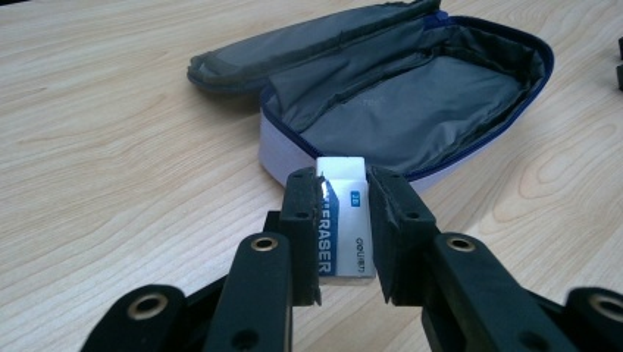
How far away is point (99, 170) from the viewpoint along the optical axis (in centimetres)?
20.3

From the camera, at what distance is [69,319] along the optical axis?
14.7 cm

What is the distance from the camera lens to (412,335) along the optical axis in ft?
0.490

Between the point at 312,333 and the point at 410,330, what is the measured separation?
0.047 metres

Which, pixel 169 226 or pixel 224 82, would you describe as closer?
pixel 169 226

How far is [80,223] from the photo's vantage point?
0.178 meters

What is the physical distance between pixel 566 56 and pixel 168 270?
0.400 m

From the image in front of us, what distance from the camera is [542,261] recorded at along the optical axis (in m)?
0.176

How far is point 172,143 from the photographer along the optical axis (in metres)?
0.221

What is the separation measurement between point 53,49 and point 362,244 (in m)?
0.345

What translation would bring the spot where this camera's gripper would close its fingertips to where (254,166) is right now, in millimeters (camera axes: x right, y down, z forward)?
(-47, -14, 97)

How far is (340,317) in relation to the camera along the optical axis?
0.153 metres

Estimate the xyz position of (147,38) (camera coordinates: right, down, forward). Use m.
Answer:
(-0.160, -0.134, 0.309)

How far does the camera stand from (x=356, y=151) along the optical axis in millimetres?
213

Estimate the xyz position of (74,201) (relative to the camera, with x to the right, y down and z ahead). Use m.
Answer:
(-0.141, 0.015, 0.188)

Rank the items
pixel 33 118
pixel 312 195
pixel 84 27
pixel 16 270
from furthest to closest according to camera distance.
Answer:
pixel 84 27, pixel 33 118, pixel 16 270, pixel 312 195

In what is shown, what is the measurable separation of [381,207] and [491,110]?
182 millimetres

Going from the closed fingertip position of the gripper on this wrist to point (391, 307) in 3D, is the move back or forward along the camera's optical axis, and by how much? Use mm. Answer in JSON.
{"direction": "forward", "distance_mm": 44}

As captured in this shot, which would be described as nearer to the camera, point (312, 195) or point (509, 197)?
point (312, 195)

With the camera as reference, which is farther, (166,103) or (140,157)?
(166,103)

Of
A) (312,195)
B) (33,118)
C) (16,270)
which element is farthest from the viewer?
(33,118)

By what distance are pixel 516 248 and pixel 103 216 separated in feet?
0.777

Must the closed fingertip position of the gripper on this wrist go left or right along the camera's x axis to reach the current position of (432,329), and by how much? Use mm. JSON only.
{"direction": "right", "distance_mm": 17}

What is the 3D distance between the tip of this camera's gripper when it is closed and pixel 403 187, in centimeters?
2.7

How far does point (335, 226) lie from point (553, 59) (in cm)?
21.3

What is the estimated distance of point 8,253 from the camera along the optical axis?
16.6cm

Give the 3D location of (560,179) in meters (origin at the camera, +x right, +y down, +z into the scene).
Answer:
(0.168, 0.002, 0.214)
